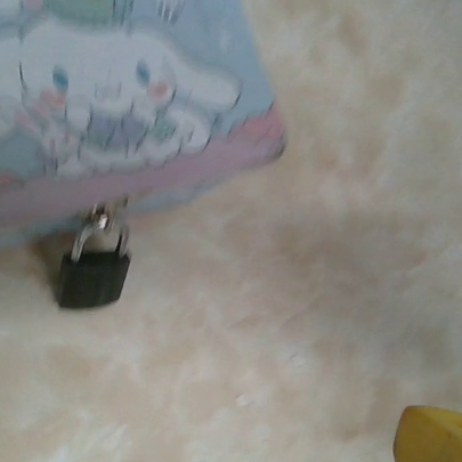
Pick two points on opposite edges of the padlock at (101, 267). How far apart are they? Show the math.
Physical size ≈ 3.1 cm
Opposite edges: (64, 257), (127, 274)
Size in pixels = sqrt((127 - 64)^2 + (274 - 257)^2) = 65 px
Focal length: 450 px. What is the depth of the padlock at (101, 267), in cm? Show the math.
Distance = focal length * physical size / size in pixels = 450 * 3.1 / 65 = 21.5 cm
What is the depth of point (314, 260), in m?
0.31
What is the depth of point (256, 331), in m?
0.28
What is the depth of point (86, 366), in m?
0.22
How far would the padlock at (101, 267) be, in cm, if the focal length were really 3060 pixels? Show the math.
Distance = focal length * physical size / size in pixels = 3060 * 3.1 / 65 = 145.9 cm
